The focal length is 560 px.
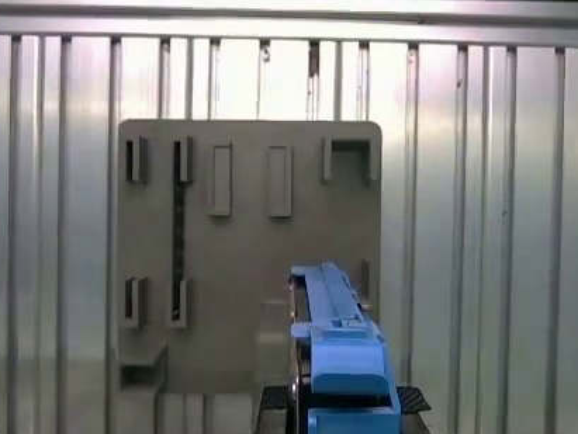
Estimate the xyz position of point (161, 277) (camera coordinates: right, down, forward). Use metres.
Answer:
(-0.100, 0.047, 0.444)

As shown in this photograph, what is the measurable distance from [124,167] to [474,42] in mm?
293

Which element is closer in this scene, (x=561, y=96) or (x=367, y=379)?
(x=367, y=379)

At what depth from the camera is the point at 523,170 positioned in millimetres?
445

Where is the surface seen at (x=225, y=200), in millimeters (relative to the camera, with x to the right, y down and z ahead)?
(-49, -13, 434)

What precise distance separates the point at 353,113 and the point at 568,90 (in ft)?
0.58

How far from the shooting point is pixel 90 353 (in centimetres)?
45.7

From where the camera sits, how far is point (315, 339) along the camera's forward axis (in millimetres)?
144

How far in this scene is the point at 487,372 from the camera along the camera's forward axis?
0.45m

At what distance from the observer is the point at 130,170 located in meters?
0.43

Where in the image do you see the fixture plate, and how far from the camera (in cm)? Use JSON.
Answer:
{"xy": [251, 261], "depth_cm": 44.2}

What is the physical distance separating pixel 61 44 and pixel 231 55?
137 mm

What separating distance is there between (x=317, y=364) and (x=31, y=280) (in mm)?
388

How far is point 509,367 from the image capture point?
453 mm

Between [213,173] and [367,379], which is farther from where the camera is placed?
[213,173]

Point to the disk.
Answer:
[332, 309]

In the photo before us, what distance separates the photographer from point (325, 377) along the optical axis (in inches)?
5.11

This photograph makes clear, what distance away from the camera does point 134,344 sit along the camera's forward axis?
1.474 feet
